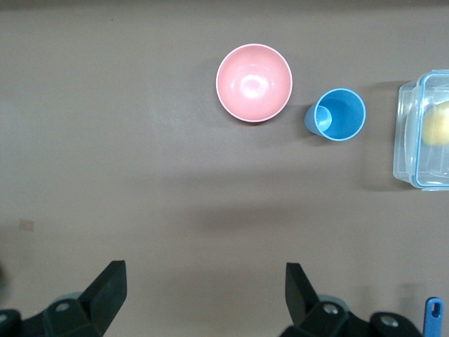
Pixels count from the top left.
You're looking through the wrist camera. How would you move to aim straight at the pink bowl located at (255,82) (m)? 0.069 metres to the right and 0.184 metres up.
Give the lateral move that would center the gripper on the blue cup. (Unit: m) 0.224 metres to the right.
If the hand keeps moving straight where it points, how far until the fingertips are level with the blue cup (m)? 0.369 metres.
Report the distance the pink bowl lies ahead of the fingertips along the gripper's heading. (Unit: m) 0.377 metres.
